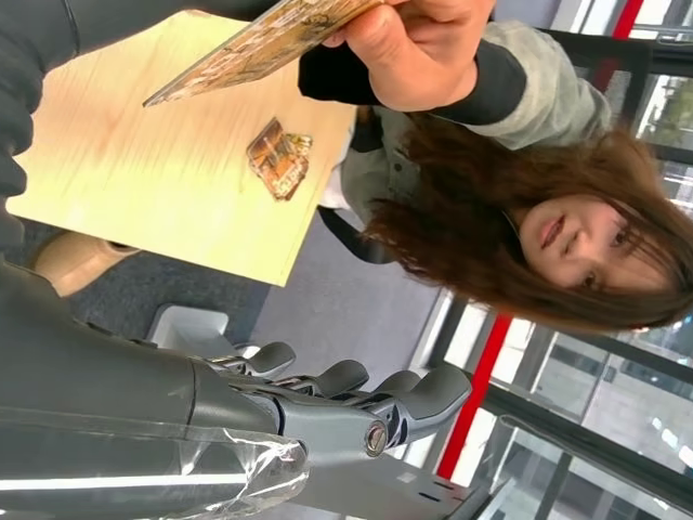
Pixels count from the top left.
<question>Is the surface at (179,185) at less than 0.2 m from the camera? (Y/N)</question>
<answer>N</answer>
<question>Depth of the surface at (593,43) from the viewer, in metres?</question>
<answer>Around 0.954 m.</answer>
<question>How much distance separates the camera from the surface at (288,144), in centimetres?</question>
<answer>Estimated at 53.7 cm.</answer>
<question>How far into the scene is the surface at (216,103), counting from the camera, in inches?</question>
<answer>The camera is 17.4 in from the surface at (216,103).</answer>
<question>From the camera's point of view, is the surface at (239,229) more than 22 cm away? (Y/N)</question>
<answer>Y</answer>
